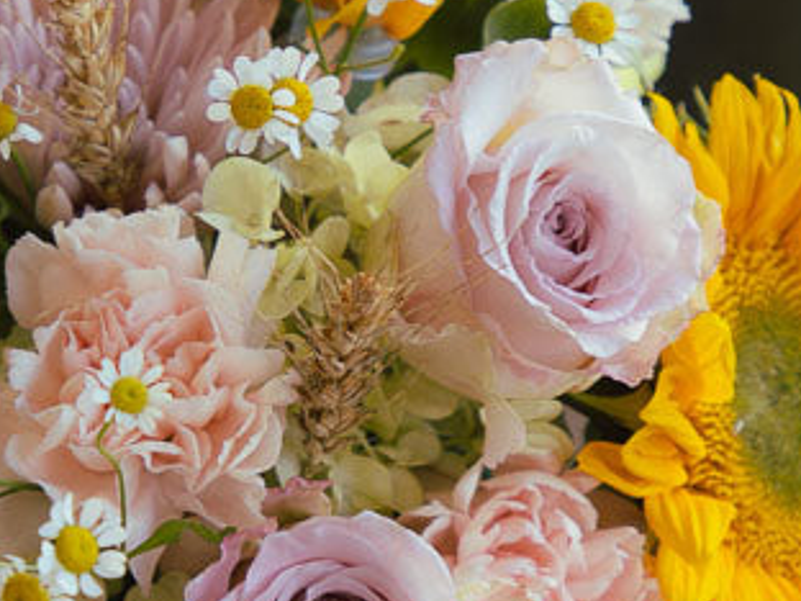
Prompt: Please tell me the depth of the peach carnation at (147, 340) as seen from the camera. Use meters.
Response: Depth: 0.582 meters.

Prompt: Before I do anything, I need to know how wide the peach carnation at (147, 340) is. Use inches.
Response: About 2.2 inches across.

